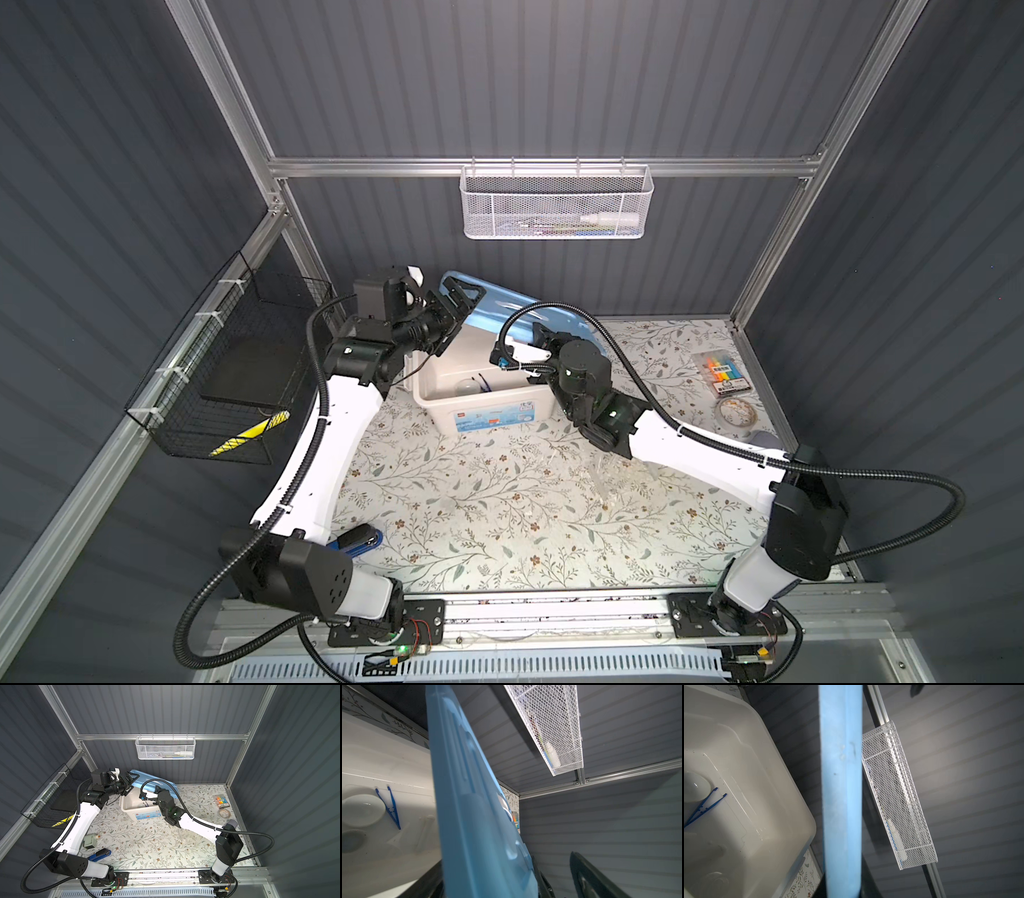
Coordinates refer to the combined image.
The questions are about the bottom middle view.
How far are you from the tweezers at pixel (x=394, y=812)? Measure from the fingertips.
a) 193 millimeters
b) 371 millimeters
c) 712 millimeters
b) 371 millimeters

